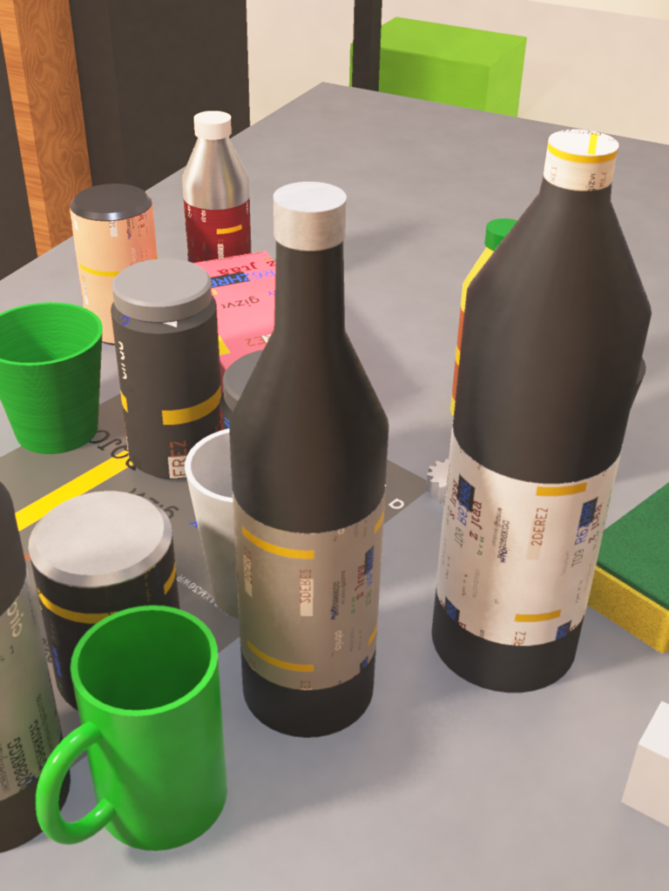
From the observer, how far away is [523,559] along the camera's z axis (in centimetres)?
55.3

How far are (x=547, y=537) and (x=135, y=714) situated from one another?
22.2 centimetres

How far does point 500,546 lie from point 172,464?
0.934ft

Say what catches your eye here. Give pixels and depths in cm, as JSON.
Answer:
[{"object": "mug", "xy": [143, 751], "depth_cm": 48.4}, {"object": "can", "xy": [110, 242], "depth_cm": 85.0}]

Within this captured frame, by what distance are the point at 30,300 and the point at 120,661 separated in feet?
1.734

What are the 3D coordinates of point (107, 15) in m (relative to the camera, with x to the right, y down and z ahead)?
(-0.371, -0.704, 1.743)

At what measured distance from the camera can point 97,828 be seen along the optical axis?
512 millimetres

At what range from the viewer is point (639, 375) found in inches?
28.28

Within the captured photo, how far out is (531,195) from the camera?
1.180m

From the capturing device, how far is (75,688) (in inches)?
19.09

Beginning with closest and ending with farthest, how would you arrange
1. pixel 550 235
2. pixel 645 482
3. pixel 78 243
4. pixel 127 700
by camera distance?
pixel 550 235 < pixel 127 700 < pixel 645 482 < pixel 78 243

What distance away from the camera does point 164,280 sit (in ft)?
2.308

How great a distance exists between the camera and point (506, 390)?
0.500 meters

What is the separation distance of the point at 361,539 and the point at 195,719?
0.114 m

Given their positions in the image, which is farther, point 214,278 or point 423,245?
point 423,245

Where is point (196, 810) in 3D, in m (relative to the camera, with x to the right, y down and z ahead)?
(-0.068, 0.180, 0.525)

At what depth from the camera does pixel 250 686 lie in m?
0.588

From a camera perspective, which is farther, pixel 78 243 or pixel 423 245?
pixel 423 245
